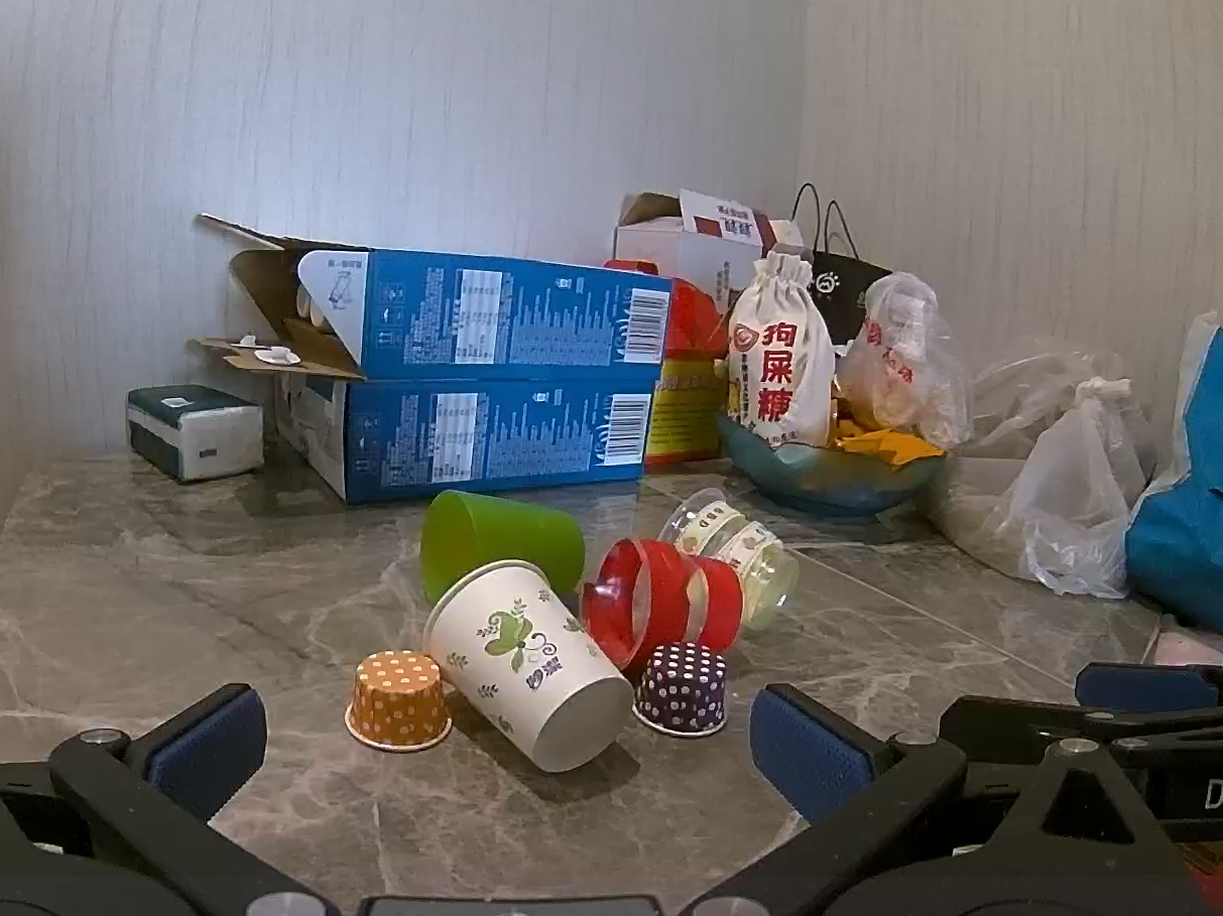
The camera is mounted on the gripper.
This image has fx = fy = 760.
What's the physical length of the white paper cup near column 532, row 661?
9.9cm
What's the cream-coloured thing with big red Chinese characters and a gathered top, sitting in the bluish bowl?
A drawstring cloth bag
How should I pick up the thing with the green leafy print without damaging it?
Gently, without squeezing hard
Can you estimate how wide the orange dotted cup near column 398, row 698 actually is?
4.2cm
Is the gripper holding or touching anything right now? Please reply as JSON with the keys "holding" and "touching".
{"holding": null, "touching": null}
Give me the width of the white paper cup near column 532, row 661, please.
5.7cm
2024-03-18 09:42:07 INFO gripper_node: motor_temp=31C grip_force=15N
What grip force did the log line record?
The log line recorded a grip force of 15 N.
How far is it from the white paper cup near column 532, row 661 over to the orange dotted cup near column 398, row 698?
6.1cm
